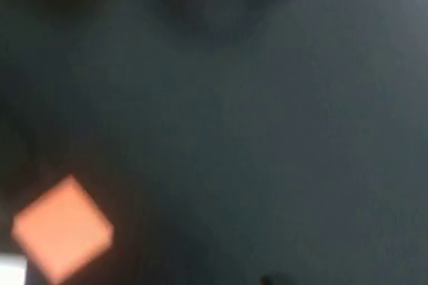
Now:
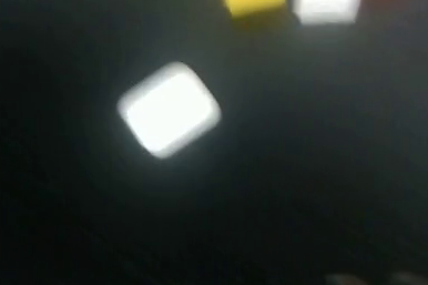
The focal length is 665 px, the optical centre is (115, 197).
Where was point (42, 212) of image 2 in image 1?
out of view
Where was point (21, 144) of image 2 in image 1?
out of view
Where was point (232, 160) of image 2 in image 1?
out of view
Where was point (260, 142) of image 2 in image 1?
out of view
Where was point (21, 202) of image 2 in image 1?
out of view
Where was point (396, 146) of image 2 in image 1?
out of view
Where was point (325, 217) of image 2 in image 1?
out of view
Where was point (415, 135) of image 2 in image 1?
out of view
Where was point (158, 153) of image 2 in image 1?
out of view
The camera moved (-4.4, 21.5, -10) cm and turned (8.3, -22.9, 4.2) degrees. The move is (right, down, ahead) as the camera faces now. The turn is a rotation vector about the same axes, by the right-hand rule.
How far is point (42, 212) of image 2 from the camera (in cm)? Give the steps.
Same point in image 1: out of view, so can't triangulate
Depth ≈ 42.5 cm
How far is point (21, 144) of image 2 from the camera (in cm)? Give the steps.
Same point in image 1: out of view, so can't triangulate
Depth ≈ 43.7 cm
